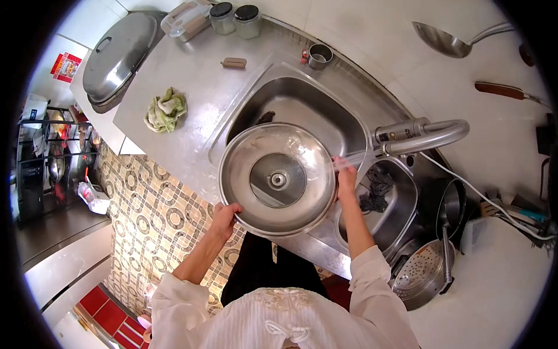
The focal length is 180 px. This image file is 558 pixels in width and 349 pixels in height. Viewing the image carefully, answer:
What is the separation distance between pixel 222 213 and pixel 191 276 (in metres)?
0.17

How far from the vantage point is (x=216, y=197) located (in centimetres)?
51.5

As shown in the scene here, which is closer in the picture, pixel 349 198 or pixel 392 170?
pixel 349 198

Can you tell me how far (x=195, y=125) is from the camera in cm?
50.7

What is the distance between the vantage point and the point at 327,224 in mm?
535

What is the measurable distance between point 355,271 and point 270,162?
1.610 ft

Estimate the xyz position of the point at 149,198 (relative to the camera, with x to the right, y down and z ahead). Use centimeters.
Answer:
(-115.1, 18.6, 128.7)

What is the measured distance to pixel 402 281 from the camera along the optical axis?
1.816ft

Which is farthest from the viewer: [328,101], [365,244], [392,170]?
[392,170]

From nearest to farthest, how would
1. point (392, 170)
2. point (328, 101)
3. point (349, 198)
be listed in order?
1. point (349, 198)
2. point (328, 101)
3. point (392, 170)

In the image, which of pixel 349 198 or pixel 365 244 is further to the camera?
pixel 349 198

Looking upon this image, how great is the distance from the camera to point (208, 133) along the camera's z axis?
500 mm

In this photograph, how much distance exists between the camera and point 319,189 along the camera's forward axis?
494mm

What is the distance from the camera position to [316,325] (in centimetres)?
20.4

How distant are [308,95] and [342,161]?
0.816ft

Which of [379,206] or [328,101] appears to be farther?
[379,206]

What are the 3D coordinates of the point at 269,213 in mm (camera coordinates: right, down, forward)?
(-25, 102, 474)

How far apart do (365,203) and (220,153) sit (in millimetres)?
573

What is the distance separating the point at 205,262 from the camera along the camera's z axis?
35.3cm

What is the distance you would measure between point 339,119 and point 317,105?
0.09m

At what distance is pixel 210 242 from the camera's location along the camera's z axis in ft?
1.20

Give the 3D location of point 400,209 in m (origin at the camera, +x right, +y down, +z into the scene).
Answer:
(0.514, 0.142, 0.630)

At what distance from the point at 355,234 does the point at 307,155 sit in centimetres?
26.7
